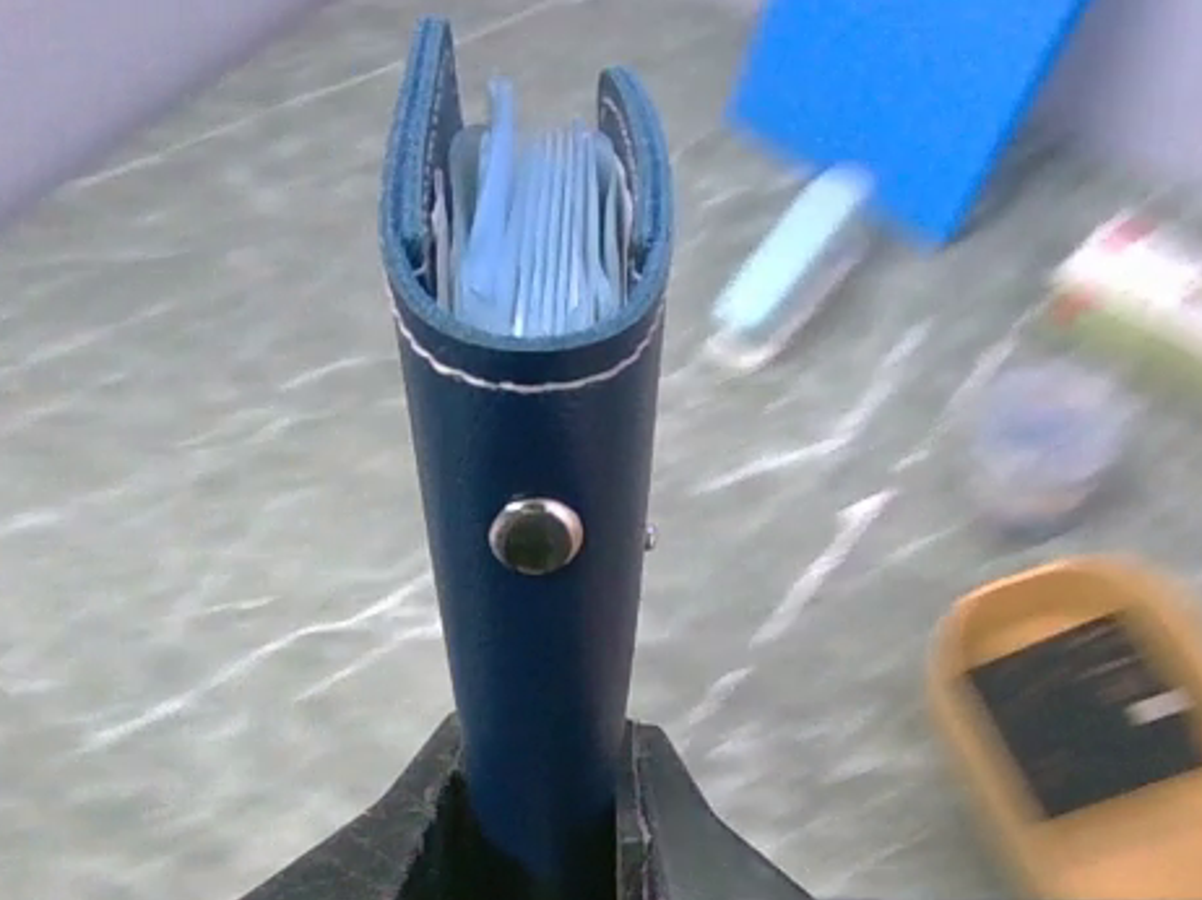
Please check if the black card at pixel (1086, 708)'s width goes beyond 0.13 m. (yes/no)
no
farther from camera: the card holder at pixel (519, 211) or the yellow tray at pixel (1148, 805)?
the yellow tray
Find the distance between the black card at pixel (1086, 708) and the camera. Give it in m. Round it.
~0.43 m
